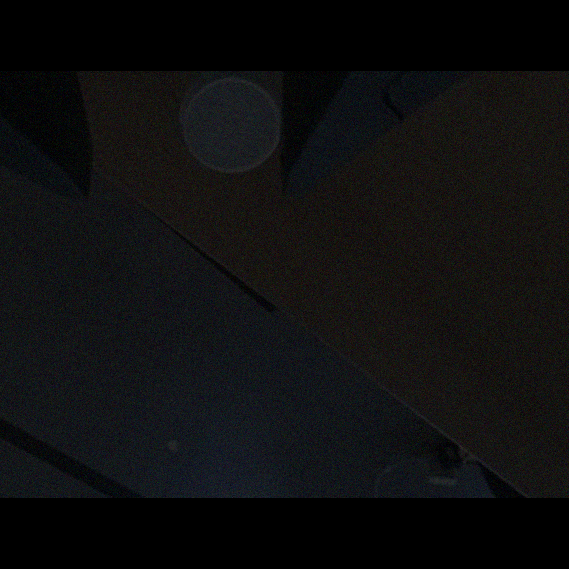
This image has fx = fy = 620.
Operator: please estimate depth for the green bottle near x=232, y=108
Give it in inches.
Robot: Looks like 6.1 inches.
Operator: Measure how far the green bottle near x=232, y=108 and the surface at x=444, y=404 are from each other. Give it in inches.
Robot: Around 7.9 inches.
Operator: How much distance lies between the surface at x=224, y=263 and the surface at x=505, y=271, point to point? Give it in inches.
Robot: Roughly 4.6 inches in a straight line.
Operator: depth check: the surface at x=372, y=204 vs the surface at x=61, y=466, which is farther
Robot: The surface at x=61, y=466 lies farther out.
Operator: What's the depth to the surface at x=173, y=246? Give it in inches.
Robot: It's about 54.6 inches away.
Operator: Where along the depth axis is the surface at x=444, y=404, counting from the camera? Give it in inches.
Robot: I'd say 11.9 inches.
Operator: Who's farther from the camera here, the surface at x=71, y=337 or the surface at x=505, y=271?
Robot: The surface at x=71, y=337 is more distant.
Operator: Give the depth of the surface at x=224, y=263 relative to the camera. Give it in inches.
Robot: I'd estimate 10.0 inches.
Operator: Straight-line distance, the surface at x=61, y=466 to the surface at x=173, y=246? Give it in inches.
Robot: Close to 34.1 inches.
